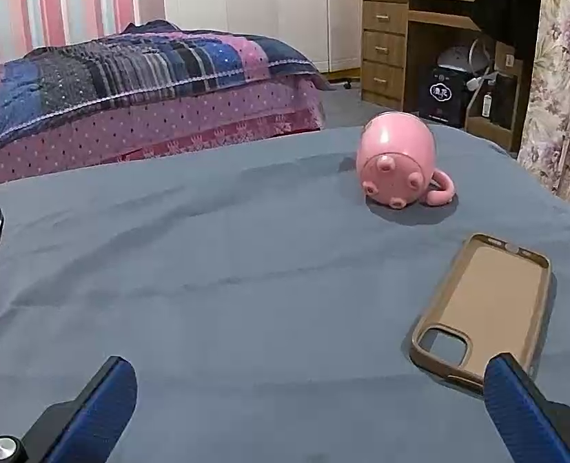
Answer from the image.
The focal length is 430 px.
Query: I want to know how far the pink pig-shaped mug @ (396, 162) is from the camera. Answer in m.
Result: 0.363 m
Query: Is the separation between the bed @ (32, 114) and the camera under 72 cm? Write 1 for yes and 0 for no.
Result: 0
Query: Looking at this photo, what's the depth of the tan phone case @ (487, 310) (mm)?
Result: 264 mm
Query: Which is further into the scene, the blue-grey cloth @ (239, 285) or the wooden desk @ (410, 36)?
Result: the wooden desk
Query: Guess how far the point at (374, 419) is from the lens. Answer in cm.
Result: 20.5 cm
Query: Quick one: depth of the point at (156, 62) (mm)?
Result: 1141 mm
